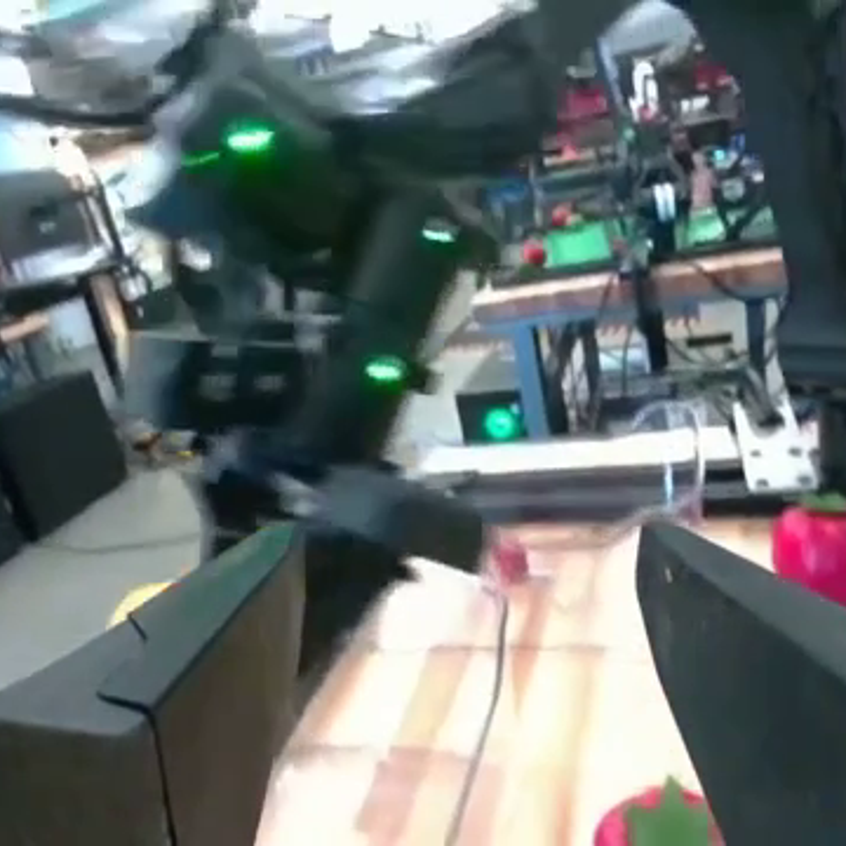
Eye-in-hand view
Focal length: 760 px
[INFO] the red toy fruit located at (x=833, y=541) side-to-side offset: 0.239 meters right.
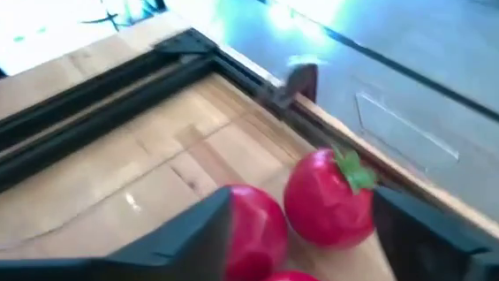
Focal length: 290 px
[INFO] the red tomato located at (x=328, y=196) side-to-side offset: 0.021 meters right.
